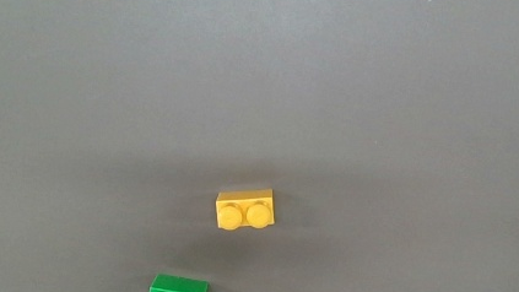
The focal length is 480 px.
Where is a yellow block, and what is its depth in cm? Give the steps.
Location: (241, 207)
Edge pixels: (217, 211), (272, 208)
Apparent size = √((272 − 217)² + (211 − 208)²) = 55 px
Actual size ≈ 5.9 cm
Depth = focal length × actual size / apparent size = 480 × 5.9 / 55 = 51.5 cm
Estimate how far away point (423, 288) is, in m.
0.59
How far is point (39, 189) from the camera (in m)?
0.54
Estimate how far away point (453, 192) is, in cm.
56.3
